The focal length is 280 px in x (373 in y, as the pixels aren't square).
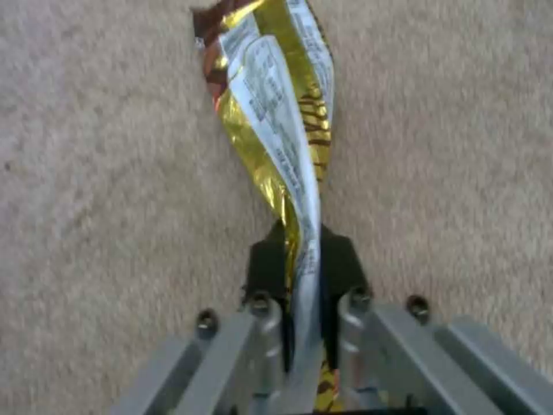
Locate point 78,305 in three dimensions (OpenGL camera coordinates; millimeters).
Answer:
(-93, -36, -132)

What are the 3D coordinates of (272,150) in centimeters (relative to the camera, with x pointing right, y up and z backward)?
(-0.2, 1.9, -13.5)

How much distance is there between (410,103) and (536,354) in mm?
115

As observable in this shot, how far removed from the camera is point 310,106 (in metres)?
0.14

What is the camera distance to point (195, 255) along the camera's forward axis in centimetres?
14.0

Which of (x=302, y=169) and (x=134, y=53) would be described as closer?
(x=302, y=169)

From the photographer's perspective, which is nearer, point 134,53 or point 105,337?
point 105,337

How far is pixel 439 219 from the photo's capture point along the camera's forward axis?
152mm

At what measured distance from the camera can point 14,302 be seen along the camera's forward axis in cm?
13.0

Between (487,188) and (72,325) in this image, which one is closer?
(72,325)

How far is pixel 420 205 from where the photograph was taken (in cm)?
15.3

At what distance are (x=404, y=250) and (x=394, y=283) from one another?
0.01m

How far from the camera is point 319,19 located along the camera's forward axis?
0.580ft

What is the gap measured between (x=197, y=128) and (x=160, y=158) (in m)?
0.02

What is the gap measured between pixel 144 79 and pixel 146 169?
4.1 cm

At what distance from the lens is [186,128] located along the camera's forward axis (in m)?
0.15

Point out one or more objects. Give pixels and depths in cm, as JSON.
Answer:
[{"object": "snack wrapper", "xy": [276, 114], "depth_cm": 13.5}]

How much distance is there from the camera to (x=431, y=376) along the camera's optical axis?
0.06 metres
